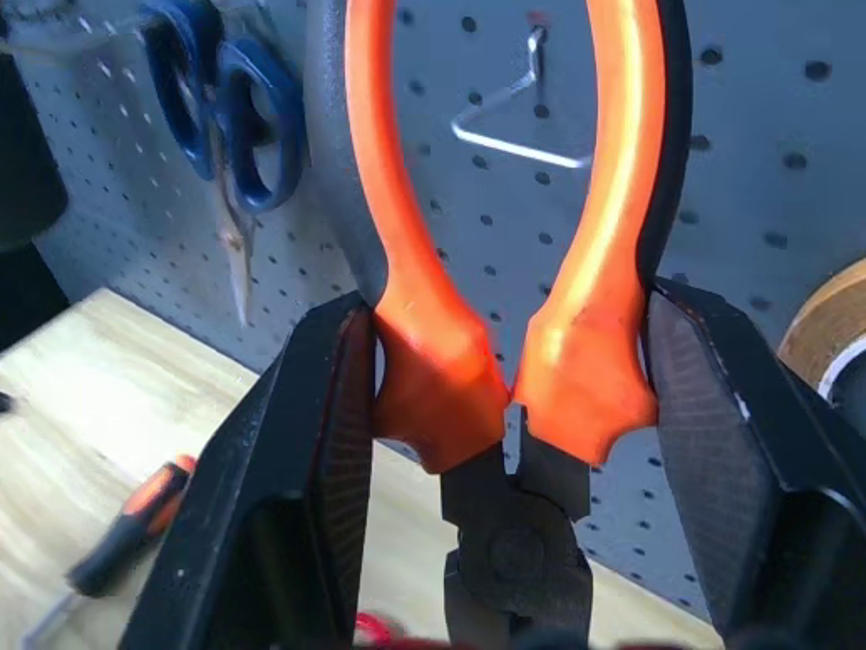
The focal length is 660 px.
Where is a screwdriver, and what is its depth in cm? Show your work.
Pixel: (149, 508)
Endpoints: (97, 544), (129, 571)
Apparent size = √((129 - 97)² + (571 - 544)²) = 42 px
Physical size ≈ 2.4 cm
Distance = focal length × physical size / apparent size = 660 × 2.4 / 42 = 37.7 cm
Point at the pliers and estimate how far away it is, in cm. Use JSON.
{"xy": [518, 573], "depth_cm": 9.0}
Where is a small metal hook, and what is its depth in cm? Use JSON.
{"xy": [478, 109], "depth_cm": 22.3}
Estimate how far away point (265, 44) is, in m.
0.264
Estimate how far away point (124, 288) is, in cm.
56.7
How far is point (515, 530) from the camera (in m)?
0.090
